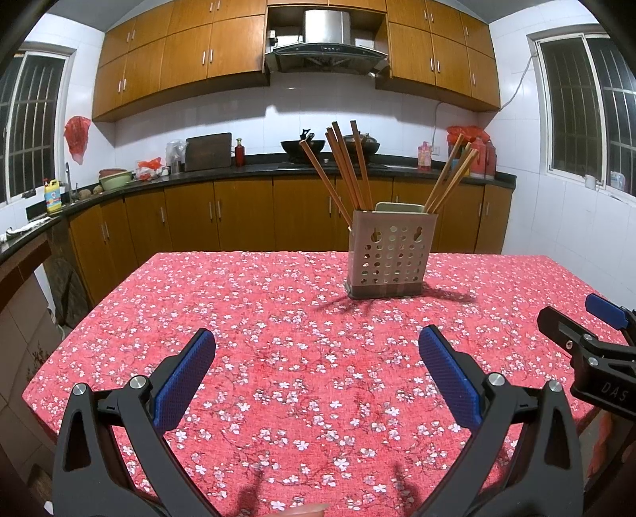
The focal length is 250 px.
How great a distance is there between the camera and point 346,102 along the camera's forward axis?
1727 millimetres

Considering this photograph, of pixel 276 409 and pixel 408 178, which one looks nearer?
pixel 276 409

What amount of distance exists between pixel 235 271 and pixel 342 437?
370 mm

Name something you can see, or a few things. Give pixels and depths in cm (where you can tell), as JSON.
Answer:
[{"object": "beige perforated utensil holder", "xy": [388, 259], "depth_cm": 36.3}, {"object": "red floral tablecloth", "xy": [278, 318], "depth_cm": 33.7}, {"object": "wok", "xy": [295, 147]}]

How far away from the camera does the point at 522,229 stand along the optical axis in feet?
4.83

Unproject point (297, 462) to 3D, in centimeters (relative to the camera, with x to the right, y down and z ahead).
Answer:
(-1.7, 16.8, 15.0)

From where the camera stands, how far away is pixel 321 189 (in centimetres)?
145.5

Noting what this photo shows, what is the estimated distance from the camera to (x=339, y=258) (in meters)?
0.53

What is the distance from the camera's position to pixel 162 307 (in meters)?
0.34

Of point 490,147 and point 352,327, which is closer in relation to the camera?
point 352,327

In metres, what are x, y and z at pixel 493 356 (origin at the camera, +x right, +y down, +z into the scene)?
(0.233, 0.130, 0.244)

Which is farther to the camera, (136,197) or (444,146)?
(444,146)

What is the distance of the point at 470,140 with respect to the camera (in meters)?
1.64

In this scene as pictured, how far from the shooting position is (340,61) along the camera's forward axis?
4.494 ft

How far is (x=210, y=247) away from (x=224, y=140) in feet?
2.98

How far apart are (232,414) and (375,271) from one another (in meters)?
0.28

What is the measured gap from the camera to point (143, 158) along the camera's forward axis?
1.72 m

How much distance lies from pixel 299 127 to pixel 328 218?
877 millimetres
